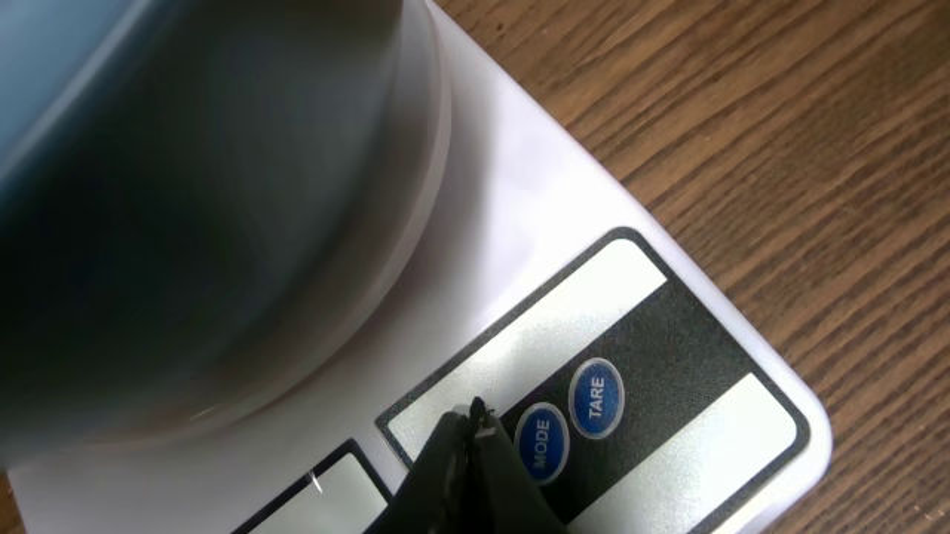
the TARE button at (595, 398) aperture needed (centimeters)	1.1
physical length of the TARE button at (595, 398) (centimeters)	1.6
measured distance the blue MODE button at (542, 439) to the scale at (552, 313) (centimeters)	2.5
